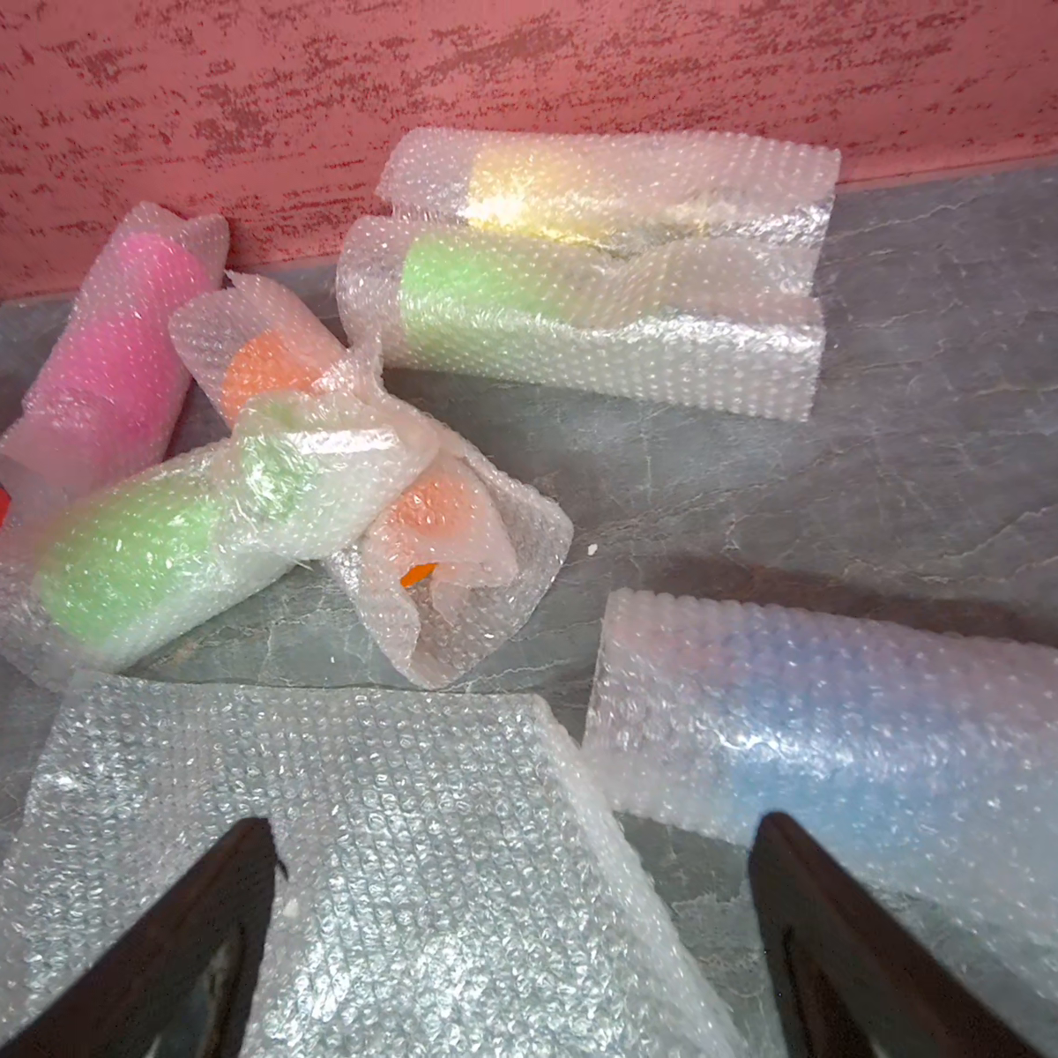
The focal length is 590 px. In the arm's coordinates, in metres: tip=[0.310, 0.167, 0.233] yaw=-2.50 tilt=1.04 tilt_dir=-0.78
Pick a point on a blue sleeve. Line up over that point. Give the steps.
Blue sleeve: pixel (949, 733)
Going straight down, the gripper lands at: (623, 897)
Offset right in the image ≈ 0.124 m
Offset up in the image ≈ 0.045 m
Image right, in the arm's axes = (cos(yaw), sin(yaw)) = (cos(-2.50), sin(-2.50)) = (-0.801, -0.598)
Image up, in the arm's axes = (-sin(yaw), cos(yaw)) = (0.598, -0.801)
Move = offset right × image right + offset up × image up = 0.124 × (-0.801, -0.598) + 0.045 × (0.598, -0.801) = (-0.072, -0.110) m
Goal = tip + move = (0.310, 0.167) + (-0.072, -0.110) = (0.238, 0.057) m
Length of the move = √((-0.072)² + (-0.110)²) = 0.131 m
Lined up to begin with (within 0.02 m)? 0.131 ≥ 0.02, so no
